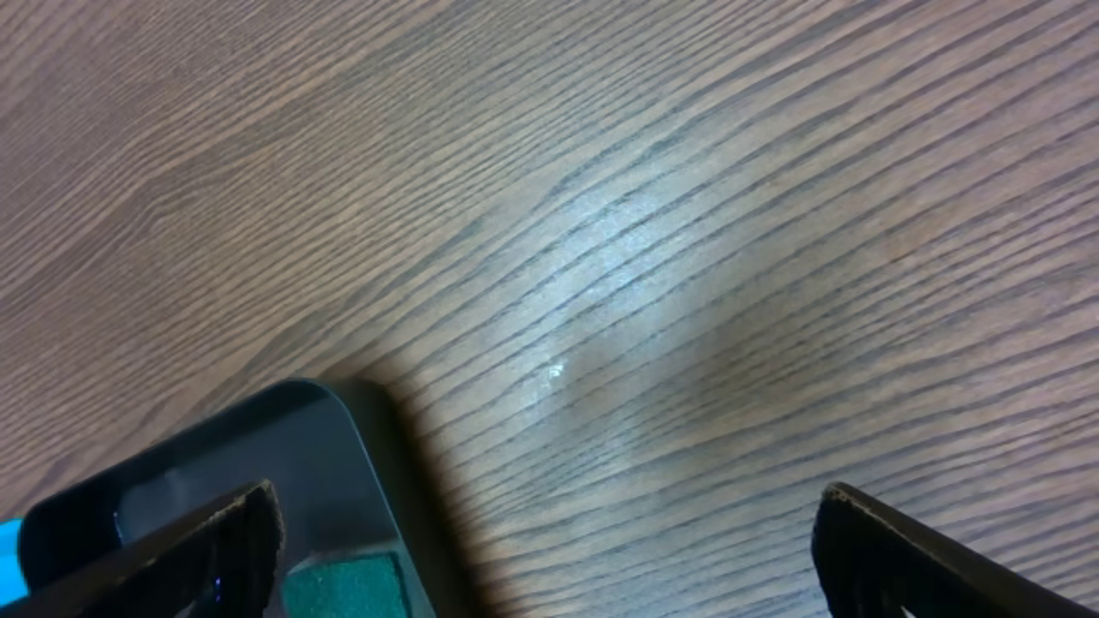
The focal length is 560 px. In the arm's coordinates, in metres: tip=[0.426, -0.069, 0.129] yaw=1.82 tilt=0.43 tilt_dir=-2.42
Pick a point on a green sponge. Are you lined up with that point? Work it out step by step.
Green sponge: pixel (344, 587)
Where the gripper would land: (613, 379)
Error right in the picture ≈ -0.116 m
Error up in the picture ≈ -0.096 m
Picture right, in the arm's axes = (cos(yaw), sin(yaw)) = (cos(1.82), sin(1.82)) = (-0.247, 0.969)
Picture up, in the arm's axes = (-sin(yaw), cos(yaw)) = (-0.969, -0.247)
Move = error right * picture right + error up * picture up = -0.116 * (-0.247, 0.969) + (-0.096) * (-0.969, -0.247) = (0.122, -0.089) m
Goal = tip + move = (0.426, -0.069) + (0.122, -0.089) = (0.548, -0.158) m
Distance to move = sqrt(0.122^2 + (-0.089)^2) = 0.151 m
Lined up (within 0.02 m)? 0.151 >= 0.02, so no
